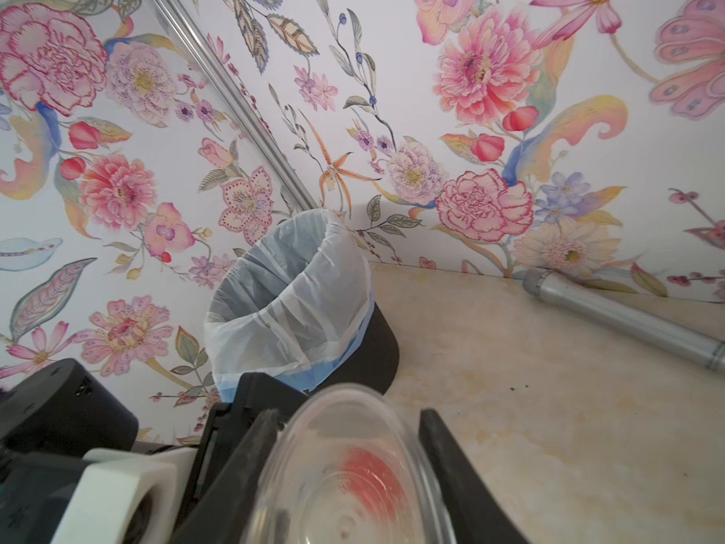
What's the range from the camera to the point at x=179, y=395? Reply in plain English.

Measured from the camera, the point at x=179, y=395 is 65.5 cm away.

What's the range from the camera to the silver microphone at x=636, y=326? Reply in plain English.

Measured from the camera, the silver microphone at x=636, y=326 is 39.1 cm away.

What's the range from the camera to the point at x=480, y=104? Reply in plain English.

Measured from the camera, the point at x=480, y=104 is 38.2 cm away.

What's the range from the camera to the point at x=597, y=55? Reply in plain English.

Measured from the camera, the point at x=597, y=55 is 29.2 cm away.

